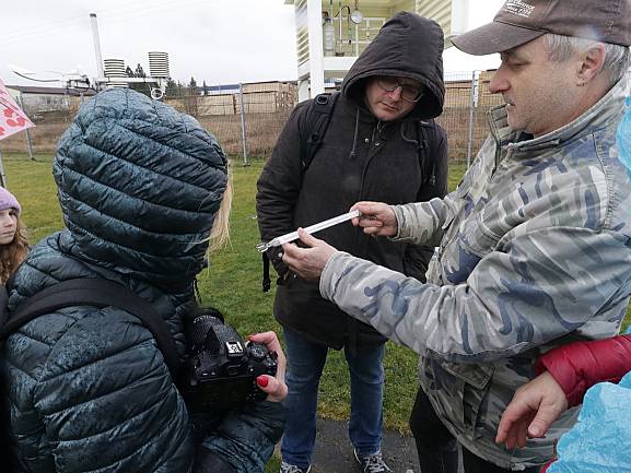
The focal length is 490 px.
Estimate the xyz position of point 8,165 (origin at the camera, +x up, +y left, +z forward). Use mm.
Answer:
(2255, 9739, 15848)

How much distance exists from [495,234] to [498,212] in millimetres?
61

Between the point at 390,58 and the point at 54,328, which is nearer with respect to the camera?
the point at 54,328

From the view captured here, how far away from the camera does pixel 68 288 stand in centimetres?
115

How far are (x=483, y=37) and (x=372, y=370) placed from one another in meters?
1.78

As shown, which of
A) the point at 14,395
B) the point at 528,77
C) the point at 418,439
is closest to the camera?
the point at 14,395

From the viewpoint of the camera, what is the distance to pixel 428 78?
213 centimetres

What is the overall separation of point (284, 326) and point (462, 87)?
11687 mm

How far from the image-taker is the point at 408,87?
7.16ft

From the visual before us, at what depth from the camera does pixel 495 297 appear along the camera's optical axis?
1196 millimetres

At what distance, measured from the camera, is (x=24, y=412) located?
1086mm

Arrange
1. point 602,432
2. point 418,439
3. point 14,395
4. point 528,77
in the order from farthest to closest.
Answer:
1. point 418,439
2. point 528,77
3. point 14,395
4. point 602,432

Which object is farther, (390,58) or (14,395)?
(390,58)

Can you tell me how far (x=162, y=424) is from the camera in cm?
117

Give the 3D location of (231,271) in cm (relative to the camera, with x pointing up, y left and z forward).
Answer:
(-43, 103, 607)

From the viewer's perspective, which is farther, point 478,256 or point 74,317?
point 478,256

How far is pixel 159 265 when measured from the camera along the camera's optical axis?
49.9 inches

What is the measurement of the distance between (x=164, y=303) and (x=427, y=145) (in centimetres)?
155

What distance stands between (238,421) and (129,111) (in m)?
0.92

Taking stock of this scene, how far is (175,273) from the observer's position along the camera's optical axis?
1.32 metres

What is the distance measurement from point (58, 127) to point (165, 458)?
20198 millimetres

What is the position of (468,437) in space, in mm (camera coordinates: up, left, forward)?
(-661, -504, 1613)

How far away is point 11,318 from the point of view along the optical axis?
3.75 ft
